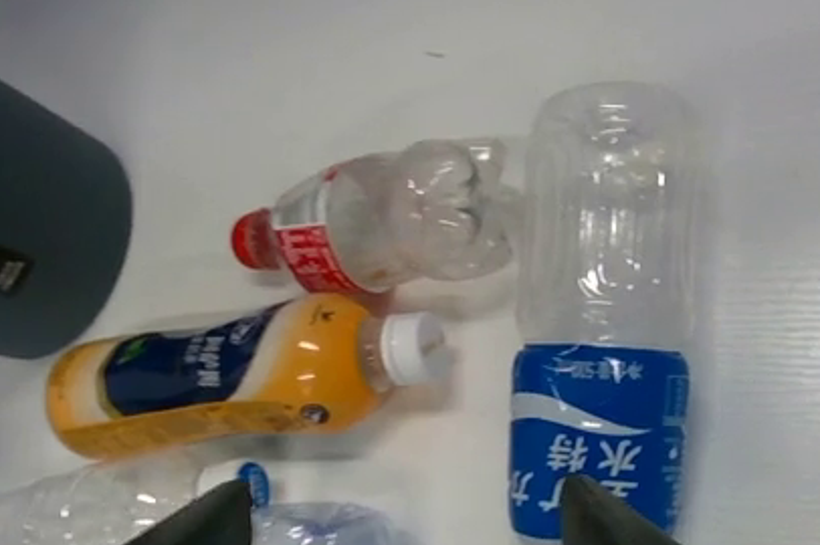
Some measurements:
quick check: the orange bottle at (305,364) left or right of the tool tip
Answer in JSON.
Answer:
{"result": "left"}
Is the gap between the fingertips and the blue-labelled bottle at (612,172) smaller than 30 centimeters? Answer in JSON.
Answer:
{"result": true}
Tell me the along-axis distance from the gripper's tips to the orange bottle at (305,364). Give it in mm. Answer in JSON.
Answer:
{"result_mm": 143}
